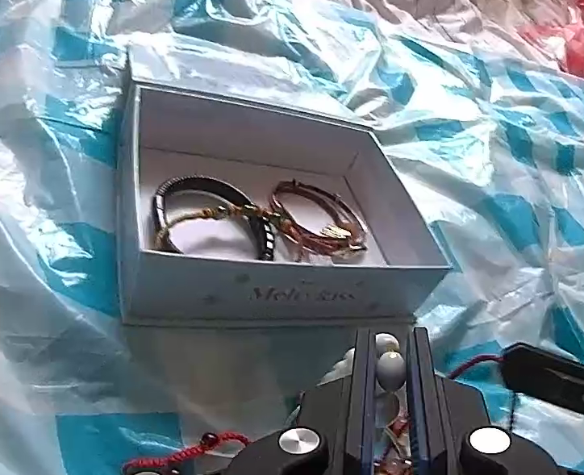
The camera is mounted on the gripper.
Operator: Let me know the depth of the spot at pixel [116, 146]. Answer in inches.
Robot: 12.2 in
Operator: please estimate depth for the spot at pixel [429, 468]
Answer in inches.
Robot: 2.9 in
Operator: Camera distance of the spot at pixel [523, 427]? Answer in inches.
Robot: 10.7 in
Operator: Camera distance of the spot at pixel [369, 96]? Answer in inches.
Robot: 18.5 in
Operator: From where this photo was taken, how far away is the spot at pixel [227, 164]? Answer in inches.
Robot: 13.6 in
